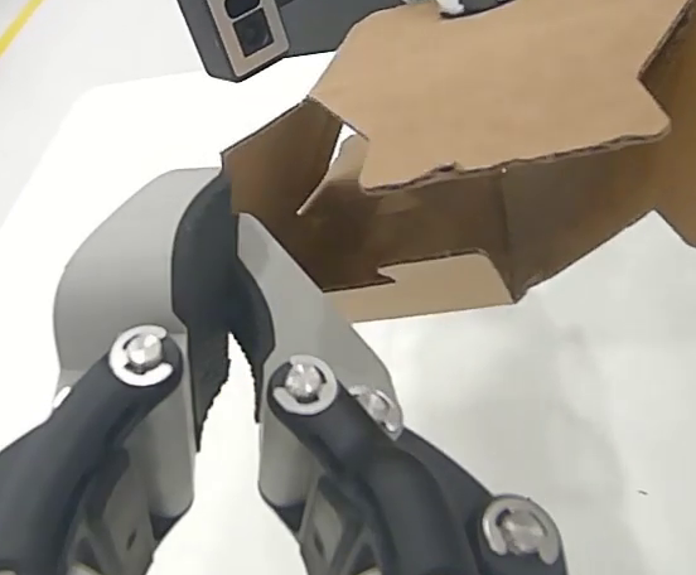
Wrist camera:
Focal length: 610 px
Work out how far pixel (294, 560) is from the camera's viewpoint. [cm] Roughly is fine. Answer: about 35 cm
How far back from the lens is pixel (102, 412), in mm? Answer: about 77 mm
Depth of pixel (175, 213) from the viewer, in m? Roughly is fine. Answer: about 0.11 m
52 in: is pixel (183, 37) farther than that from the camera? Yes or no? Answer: yes
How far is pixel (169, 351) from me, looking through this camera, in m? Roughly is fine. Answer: about 0.08 m
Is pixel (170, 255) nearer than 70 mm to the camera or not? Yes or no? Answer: no
